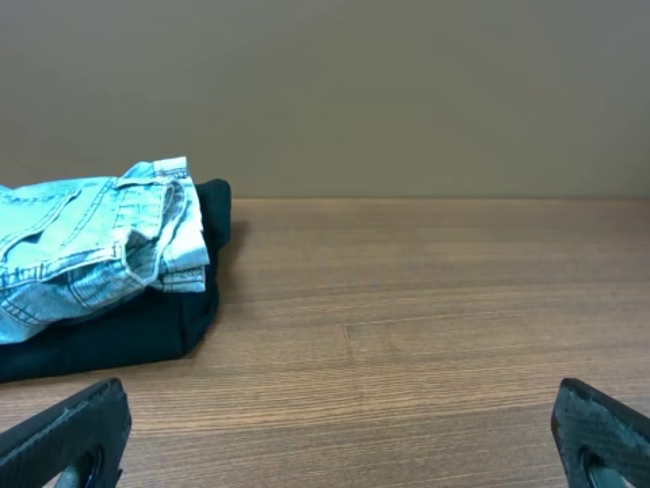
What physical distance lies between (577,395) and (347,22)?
0.529 m

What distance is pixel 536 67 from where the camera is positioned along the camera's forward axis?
0.576 m

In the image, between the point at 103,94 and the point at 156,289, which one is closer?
the point at 156,289

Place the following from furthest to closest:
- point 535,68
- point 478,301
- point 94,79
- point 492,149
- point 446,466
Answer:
point 492,149, point 535,68, point 94,79, point 478,301, point 446,466

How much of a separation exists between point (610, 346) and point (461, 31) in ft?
1.320

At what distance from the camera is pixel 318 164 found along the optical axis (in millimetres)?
611

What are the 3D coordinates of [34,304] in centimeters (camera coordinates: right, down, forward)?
(-19.0, 4.0, 29.4)

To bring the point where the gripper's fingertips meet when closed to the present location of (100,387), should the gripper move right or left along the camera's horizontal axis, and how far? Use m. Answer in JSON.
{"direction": "left", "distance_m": 0.048}

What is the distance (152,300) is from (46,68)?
1.141ft

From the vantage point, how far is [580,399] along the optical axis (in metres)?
0.083

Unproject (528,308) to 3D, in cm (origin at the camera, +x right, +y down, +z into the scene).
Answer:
(20.2, 6.4, 42.4)

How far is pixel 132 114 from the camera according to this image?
0.550m

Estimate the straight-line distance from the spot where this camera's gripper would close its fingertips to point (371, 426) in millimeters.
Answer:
225

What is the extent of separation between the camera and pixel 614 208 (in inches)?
26.04

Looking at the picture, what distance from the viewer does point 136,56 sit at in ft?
1.695

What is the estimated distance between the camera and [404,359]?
0.357 meters

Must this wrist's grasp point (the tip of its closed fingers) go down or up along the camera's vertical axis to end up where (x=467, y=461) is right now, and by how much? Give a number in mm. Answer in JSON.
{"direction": "down", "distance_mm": 106}

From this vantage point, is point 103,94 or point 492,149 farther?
point 492,149

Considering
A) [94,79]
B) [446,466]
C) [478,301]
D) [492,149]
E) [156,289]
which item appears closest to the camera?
[446,466]

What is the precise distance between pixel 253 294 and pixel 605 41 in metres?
0.567

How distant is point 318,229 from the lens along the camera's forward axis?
0.547 meters

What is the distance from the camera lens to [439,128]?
1.986 feet

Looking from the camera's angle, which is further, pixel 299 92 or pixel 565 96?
pixel 565 96

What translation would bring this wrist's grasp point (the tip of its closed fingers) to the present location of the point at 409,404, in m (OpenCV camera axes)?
(0.058, 0.083, 0.221)

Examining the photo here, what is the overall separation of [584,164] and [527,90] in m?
0.170

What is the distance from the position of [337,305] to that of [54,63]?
42.6 centimetres

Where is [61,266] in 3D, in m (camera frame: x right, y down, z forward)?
(-0.165, 0.014, 0.281)
